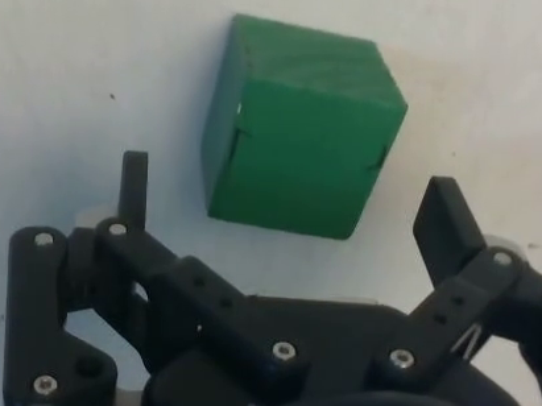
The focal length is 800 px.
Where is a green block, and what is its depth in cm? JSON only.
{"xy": [302, 127], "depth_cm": 23.7}
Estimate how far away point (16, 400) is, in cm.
14.1
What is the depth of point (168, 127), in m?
0.290
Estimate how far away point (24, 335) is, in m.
0.155
